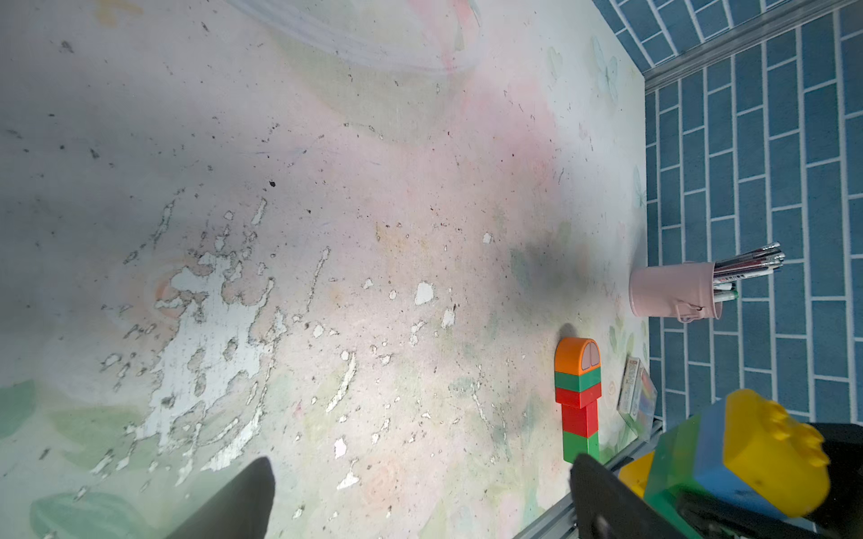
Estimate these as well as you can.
Prompt: What distance is the studded yellow brick at pixel x=770, y=457 from the robot's fingertips?
Response: 19.8 cm.

